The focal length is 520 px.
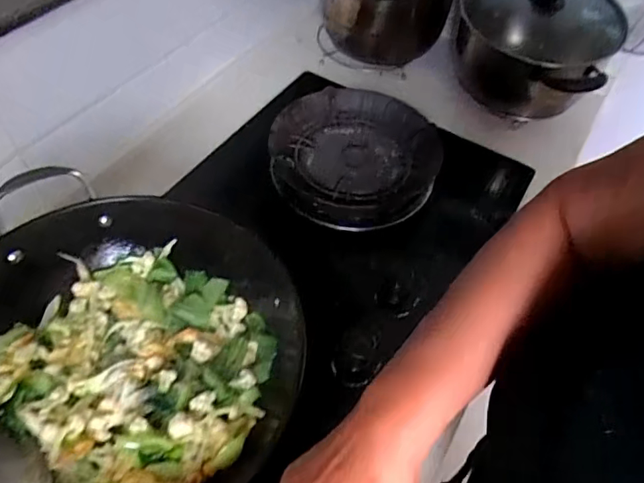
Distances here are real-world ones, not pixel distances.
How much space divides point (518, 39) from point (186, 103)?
0.64 meters

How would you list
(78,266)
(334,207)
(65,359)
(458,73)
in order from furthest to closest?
(458,73) > (334,207) > (78,266) > (65,359)

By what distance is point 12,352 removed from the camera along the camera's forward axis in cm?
51.5

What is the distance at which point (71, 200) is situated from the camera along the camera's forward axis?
548 mm

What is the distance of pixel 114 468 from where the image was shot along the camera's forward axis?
45.8cm

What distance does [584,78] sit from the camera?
71.9 cm

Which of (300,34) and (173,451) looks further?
(300,34)

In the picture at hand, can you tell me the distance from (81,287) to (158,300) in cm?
8.2

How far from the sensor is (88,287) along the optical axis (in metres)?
0.56

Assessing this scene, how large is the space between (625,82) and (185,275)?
75.6 centimetres

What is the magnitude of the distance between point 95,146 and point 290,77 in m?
0.40

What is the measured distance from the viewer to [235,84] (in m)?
1.05

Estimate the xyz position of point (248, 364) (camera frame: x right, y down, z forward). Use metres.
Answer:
(-0.073, 0.123, 0.532)

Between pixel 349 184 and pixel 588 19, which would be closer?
pixel 349 184

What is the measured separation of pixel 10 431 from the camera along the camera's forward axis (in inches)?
18.74

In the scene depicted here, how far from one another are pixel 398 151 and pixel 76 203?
470 millimetres

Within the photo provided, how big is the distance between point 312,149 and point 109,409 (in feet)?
1.52

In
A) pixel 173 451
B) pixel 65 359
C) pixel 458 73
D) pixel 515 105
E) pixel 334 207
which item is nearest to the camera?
pixel 173 451

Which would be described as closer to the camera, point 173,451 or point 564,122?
point 173,451

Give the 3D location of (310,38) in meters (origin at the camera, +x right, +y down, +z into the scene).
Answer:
(-0.024, -0.409, 1.034)

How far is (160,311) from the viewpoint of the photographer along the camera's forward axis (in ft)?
1.80

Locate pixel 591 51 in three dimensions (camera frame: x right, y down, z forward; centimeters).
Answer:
(50.2, -35.5, 94.5)

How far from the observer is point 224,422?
48.1 centimetres
